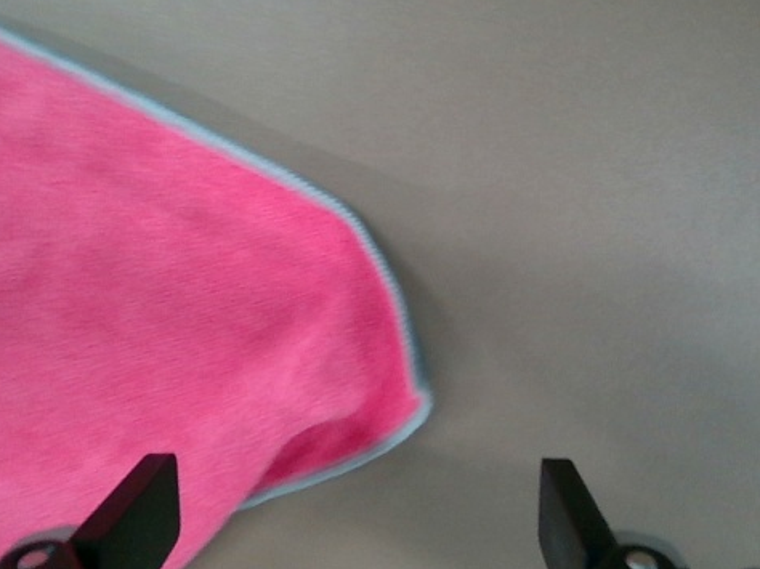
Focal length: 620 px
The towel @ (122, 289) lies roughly 11.6 cm from the fingertips.
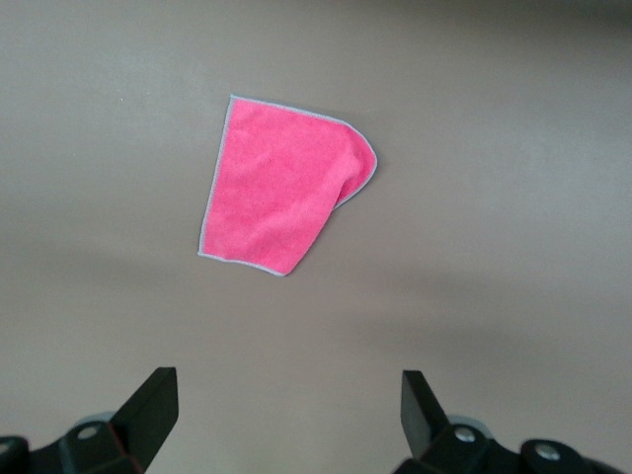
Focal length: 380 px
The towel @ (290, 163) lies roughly 41.9 cm from the fingertips.
